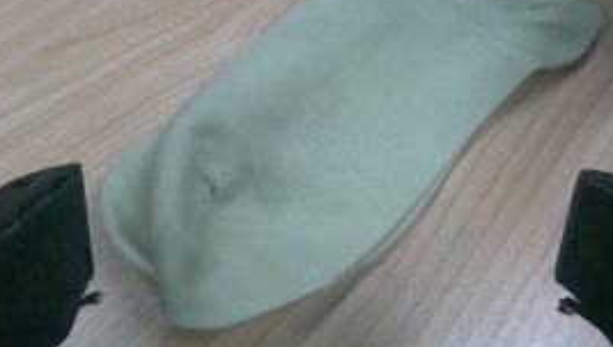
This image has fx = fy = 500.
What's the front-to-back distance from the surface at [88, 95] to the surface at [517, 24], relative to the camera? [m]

The gap is 0.028 m.

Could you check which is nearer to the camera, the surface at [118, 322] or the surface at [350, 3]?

It looks like the surface at [118, 322] is nearer.

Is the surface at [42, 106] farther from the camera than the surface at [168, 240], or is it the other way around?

The surface at [42, 106] is further.

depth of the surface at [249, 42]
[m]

I'd say 0.177 m.

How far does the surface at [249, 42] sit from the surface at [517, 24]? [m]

Roughly 0.098 m in a straight line.

